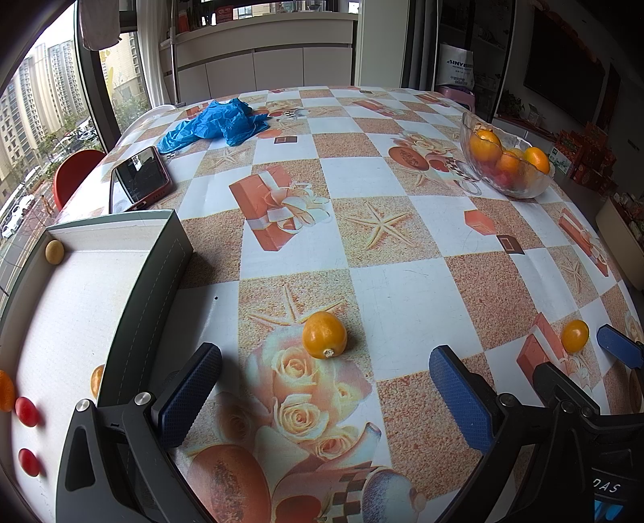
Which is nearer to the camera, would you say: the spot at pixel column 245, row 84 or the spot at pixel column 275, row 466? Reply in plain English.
I'd say the spot at pixel column 275, row 466.
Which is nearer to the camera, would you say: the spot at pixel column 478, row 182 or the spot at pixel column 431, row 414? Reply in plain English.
I'd say the spot at pixel column 431, row 414.
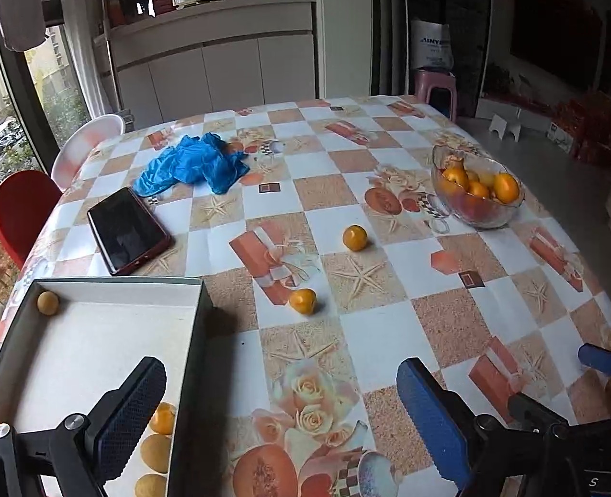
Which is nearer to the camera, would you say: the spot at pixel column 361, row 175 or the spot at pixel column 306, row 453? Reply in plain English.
I'd say the spot at pixel column 306, row 453.
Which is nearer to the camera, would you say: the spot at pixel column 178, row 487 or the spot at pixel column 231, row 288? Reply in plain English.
I'd say the spot at pixel column 178, row 487.
